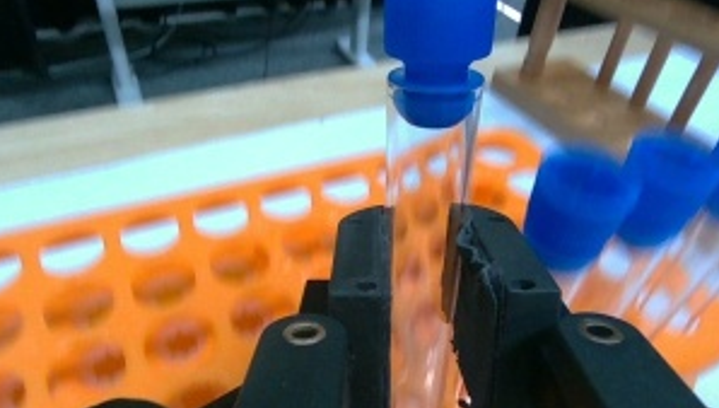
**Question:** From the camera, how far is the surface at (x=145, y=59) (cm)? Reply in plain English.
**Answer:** Measured from the camera, the surface at (x=145, y=59) is 175.6 cm away.

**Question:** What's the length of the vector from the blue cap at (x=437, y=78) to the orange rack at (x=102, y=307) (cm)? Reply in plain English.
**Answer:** From the blue cap at (x=437, y=78) to the orange rack at (x=102, y=307) it is 12.0 cm.

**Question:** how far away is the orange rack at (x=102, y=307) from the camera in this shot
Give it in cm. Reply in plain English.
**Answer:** As far as I can tell, the orange rack at (x=102, y=307) is 14.5 cm from the camera.

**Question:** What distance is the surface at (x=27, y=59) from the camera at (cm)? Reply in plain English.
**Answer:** The estimated depth of the surface at (x=27, y=59) from the camera is 137.1 cm.

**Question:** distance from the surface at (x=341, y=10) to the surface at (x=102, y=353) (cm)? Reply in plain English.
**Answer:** The estimated distance from the surface at (x=102, y=353) to the surface at (x=341, y=10) is 223.6 cm.

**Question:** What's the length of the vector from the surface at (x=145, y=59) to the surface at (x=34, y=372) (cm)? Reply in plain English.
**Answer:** The actual distance between the surface at (x=145, y=59) and the surface at (x=34, y=372) is close to 181.7 cm.

